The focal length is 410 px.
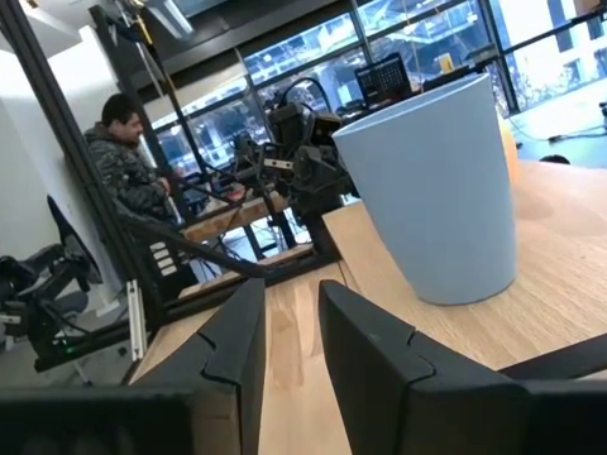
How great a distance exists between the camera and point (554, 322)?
0.592 ft

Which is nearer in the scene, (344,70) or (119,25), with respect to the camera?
(119,25)

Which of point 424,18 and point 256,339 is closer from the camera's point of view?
point 256,339

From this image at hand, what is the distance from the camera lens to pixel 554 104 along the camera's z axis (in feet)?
14.76

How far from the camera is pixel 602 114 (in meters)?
4.03

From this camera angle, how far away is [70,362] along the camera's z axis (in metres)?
0.78

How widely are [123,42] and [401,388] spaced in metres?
2.35

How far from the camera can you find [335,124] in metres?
0.60

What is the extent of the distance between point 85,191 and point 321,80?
4.06m

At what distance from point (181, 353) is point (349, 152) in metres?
0.15

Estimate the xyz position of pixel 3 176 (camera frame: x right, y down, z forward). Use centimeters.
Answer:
(-260.3, -44.4, 331.1)

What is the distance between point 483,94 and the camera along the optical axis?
183 mm

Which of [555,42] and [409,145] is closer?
[409,145]

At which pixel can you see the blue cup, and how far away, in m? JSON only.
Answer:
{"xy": [435, 190], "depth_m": 0.189}

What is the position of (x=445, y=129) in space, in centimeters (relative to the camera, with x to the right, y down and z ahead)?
(5.9, -4.1, 17.9)

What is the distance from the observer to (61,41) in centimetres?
394.5

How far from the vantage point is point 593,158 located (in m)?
3.25

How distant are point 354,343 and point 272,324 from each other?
556mm
